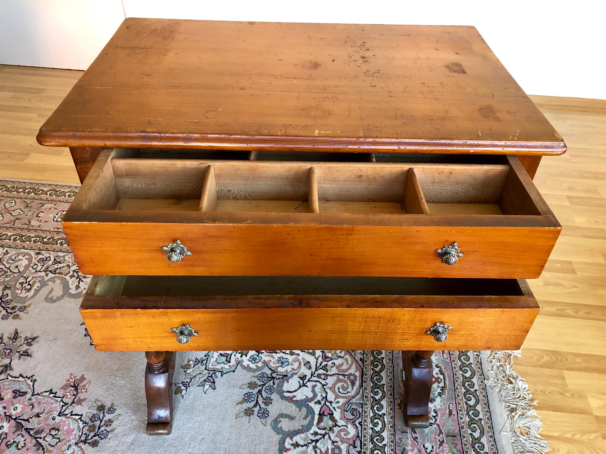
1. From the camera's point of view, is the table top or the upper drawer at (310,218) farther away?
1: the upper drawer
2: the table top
2
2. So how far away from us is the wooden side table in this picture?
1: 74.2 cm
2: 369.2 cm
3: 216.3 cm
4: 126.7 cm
1
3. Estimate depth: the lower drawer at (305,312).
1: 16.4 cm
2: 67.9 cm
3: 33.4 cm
2
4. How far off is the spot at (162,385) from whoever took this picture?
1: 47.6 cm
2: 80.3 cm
2
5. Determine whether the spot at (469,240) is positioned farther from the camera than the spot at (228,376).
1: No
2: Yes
1
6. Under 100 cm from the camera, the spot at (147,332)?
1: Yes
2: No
1
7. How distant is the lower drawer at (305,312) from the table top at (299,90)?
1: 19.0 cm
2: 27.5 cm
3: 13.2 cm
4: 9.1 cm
2
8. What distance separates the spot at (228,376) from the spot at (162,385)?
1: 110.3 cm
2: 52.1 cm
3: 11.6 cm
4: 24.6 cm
3
